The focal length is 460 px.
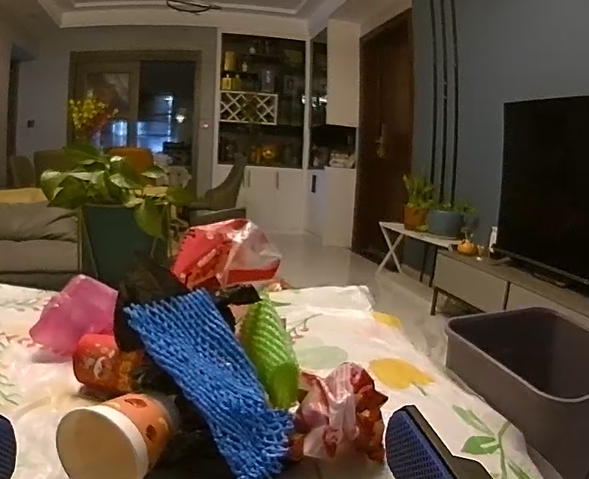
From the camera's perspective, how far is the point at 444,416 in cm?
39.2

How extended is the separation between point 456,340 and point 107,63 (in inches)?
203.95

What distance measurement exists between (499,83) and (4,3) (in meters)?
4.101

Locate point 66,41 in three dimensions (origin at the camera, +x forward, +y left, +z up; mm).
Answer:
(4435, 2457, 2351)

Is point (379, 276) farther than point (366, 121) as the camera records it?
No

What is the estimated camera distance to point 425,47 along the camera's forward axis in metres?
3.360

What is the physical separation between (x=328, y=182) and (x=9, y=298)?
14.325 ft

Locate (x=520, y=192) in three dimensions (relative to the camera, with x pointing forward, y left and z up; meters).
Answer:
(2.225, -1.209, 0.270)

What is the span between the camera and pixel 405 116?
12.623ft

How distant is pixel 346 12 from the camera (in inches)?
166.98

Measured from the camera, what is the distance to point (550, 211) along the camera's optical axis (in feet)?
6.609

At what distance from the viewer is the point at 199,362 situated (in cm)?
34.9

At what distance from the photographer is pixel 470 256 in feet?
8.037

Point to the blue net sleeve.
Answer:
(206,382)

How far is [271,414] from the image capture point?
0.326m

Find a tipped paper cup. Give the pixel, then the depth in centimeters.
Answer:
(116, 446), 26.7 centimeters

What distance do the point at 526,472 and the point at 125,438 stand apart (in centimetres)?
34.5

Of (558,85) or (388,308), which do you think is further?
(388,308)

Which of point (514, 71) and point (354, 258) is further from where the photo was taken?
point (354, 258)
